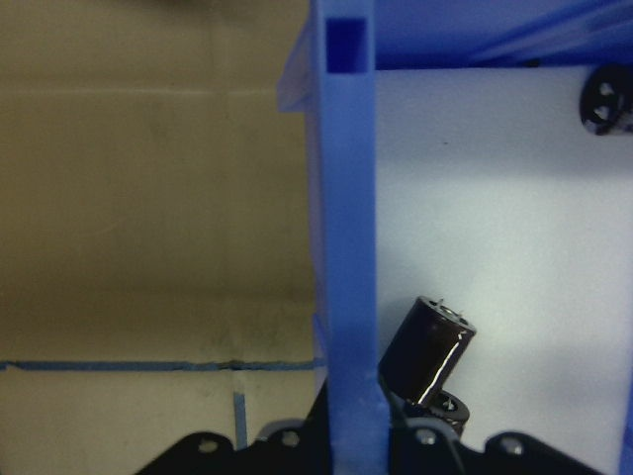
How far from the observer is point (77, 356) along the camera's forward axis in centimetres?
40.0

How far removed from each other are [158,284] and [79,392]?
131mm

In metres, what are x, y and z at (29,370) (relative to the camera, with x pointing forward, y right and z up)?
(0.403, -0.258, -0.118)

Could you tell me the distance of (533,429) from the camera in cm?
32.1

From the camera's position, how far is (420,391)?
0.27 metres

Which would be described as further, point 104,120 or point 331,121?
point 104,120

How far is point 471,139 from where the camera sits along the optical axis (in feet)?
0.90

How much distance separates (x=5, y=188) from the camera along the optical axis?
357 millimetres

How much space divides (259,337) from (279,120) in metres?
0.18

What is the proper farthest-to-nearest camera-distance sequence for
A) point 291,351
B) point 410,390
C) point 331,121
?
1. point 291,351
2. point 410,390
3. point 331,121

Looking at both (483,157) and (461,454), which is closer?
(461,454)

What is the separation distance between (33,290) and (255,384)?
0.671ft

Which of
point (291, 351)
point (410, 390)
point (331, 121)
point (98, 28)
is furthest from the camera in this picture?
point (291, 351)

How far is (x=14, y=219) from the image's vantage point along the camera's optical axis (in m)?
0.36

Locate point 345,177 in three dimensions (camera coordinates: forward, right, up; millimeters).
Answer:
(107, 6, 14)

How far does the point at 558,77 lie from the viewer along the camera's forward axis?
0.27m

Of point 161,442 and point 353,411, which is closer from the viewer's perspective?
point 353,411

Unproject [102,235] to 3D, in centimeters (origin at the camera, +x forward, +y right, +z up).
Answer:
(37.0, -17.6, 0.1)

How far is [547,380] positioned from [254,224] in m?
0.24

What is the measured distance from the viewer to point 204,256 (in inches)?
14.84

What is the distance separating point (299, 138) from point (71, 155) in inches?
6.92

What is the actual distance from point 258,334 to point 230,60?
0.734ft

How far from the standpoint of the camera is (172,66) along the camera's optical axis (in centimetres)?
33.5
